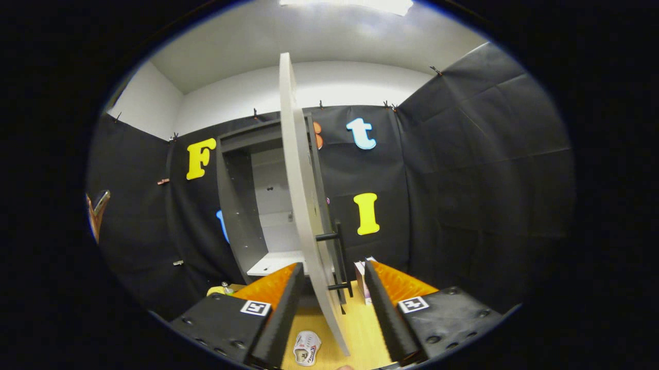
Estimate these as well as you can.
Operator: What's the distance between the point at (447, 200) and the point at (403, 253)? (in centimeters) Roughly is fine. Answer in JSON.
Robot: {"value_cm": 52}
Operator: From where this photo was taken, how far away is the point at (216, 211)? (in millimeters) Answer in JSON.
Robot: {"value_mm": 812}
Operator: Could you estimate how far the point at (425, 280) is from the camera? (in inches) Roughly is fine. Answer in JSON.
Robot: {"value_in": 36}
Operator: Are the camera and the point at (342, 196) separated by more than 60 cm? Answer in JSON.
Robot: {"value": true}
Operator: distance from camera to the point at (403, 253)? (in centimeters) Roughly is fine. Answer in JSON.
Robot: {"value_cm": 103}
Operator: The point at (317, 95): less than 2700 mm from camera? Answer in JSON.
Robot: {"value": true}
